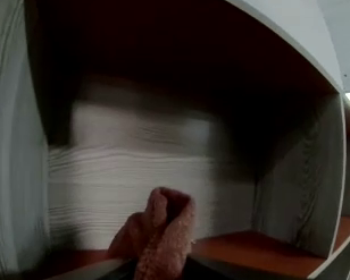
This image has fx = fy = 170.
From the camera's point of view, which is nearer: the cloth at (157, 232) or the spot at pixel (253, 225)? cloth at (157, 232)
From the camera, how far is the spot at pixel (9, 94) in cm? 6.8
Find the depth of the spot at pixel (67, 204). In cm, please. 14.8
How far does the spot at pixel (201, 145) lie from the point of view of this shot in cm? 22.8
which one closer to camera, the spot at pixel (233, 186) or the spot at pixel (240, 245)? spot at pixel (240, 245)
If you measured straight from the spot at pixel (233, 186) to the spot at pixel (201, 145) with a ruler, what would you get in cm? 8.4
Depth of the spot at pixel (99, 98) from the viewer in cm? 17.7
